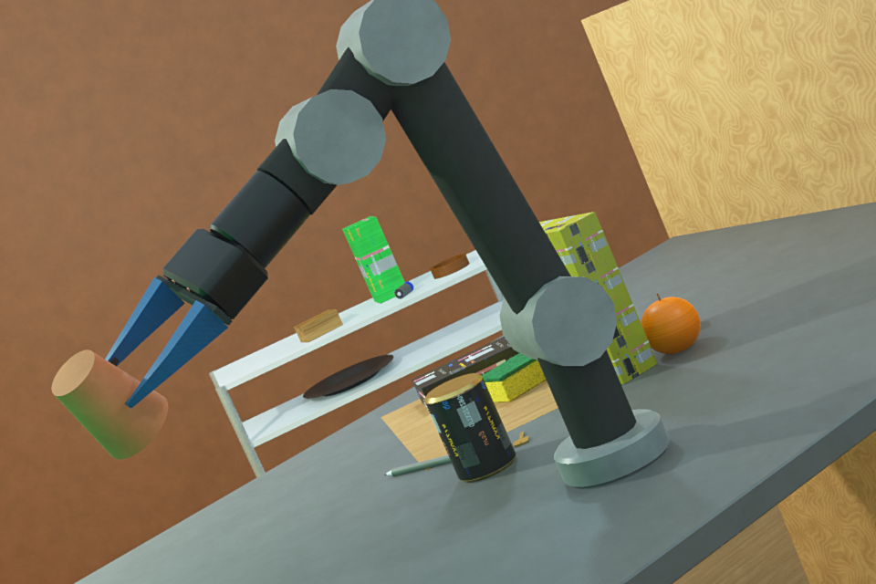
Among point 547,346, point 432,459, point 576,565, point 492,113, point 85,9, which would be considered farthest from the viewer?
point 492,113

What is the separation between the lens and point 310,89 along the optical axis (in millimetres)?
4834

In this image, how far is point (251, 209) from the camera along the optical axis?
1372 mm

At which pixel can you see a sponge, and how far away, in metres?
(513,378), 1.940 metres

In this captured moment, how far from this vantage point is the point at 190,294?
1.368 meters

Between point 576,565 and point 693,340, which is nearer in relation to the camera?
point 576,565

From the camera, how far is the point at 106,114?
4.698 meters

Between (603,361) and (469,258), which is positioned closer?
(603,361)

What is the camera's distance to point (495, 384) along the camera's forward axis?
1945 millimetres

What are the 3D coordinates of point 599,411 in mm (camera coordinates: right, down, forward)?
(166, 124, 1465)

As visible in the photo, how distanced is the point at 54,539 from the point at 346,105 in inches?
146.59

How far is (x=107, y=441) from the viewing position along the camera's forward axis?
134.5 centimetres

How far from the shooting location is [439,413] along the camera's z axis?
1.642 meters

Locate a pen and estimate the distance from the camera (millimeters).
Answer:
[419, 466], 1793 millimeters

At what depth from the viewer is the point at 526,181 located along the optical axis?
197.46 inches

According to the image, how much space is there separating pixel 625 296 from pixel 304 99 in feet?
10.447

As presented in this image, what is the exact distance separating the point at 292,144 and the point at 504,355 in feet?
2.550

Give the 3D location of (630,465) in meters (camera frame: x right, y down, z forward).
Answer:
(0.197, 0.177, 1.449)

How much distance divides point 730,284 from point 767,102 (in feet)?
1.210
